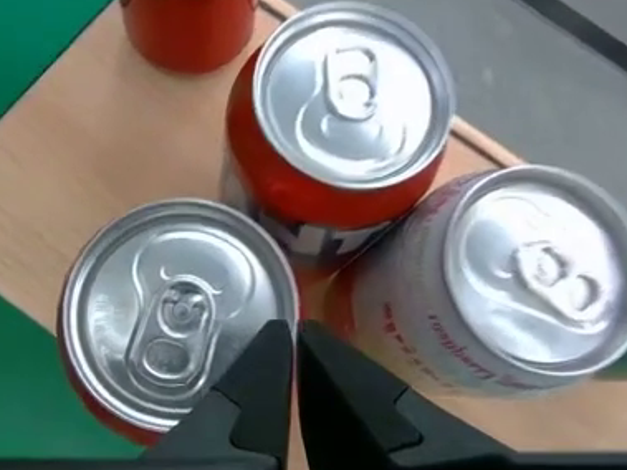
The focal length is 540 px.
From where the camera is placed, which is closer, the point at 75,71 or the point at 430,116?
the point at 430,116

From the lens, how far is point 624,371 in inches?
9.08

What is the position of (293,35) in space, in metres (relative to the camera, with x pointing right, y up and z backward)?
(-0.006, 0.053, -0.146)

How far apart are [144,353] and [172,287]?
0.016 meters

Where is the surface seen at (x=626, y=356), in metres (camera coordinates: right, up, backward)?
(0.119, -0.047, -0.219)

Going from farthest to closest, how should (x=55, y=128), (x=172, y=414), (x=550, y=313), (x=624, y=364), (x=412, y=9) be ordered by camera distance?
(x=412, y=9)
(x=55, y=128)
(x=624, y=364)
(x=550, y=313)
(x=172, y=414)

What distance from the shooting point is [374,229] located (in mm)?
158

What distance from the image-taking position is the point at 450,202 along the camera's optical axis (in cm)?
14.7

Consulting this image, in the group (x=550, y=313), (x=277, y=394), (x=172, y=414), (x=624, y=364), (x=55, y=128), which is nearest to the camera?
(x=277, y=394)

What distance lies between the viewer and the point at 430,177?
15.2cm

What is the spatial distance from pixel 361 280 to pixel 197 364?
78 mm

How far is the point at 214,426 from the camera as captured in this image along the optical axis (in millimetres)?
62

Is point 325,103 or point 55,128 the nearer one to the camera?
point 325,103

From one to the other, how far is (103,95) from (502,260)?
0.671ft

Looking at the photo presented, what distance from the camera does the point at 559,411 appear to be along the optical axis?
0.262m

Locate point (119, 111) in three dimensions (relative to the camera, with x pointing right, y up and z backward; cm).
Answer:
(-9.5, 6.0, -25.8)

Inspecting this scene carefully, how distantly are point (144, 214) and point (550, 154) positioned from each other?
137.3cm

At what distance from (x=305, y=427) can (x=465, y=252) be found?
2.67 inches

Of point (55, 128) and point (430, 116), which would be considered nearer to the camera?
point (430, 116)

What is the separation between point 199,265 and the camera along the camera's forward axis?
0.127 meters

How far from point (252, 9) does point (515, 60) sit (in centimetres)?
131.0

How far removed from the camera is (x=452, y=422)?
67 mm

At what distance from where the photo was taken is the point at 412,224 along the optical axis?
153 mm
